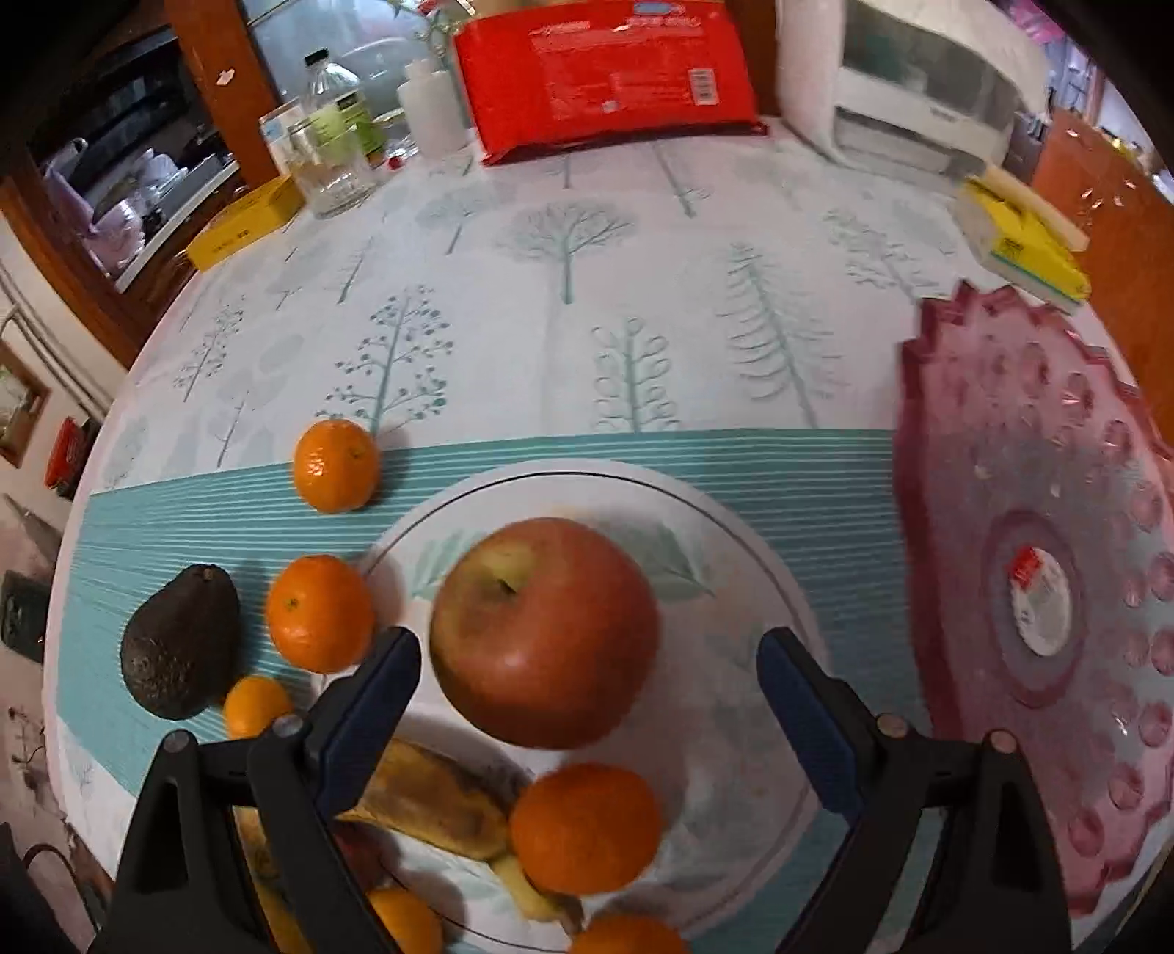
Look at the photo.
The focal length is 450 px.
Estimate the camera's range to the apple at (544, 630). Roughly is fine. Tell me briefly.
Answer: The depth of the apple at (544, 630) is 11 cm.
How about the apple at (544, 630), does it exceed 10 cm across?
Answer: no
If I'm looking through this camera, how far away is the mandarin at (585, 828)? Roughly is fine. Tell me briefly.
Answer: The mandarin at (585, 828) has a depth from the camera of 10 cm.
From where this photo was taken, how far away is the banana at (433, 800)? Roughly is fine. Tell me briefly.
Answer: From where the picture was taken, the banana at (433, 800) is about 11 cm away.
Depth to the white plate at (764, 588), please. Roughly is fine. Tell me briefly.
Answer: The camera sees the white plate at (764, 588) at a depth of 16 cm.
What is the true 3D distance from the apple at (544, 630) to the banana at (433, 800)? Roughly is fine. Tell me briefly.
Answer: The distance separating the apple at (544, 630) and the banana at (433, 800) is roughly 7 cm.
